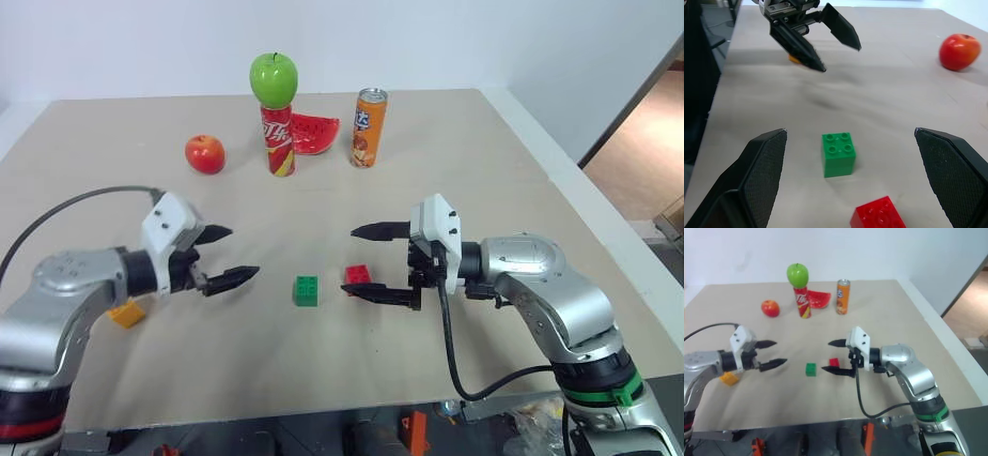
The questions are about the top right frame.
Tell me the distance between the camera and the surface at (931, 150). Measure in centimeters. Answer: 8.7 cm
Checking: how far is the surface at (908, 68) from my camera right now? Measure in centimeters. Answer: 39.1 cm
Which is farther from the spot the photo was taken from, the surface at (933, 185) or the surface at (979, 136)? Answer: the surface at (979, 136)
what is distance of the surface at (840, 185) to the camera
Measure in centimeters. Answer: 19.6 cm
